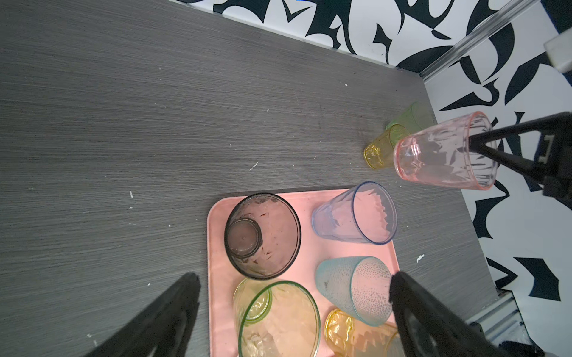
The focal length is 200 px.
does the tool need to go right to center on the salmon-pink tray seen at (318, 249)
yes
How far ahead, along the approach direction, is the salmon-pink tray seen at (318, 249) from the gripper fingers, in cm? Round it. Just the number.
22
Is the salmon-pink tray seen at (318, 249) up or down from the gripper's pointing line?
down
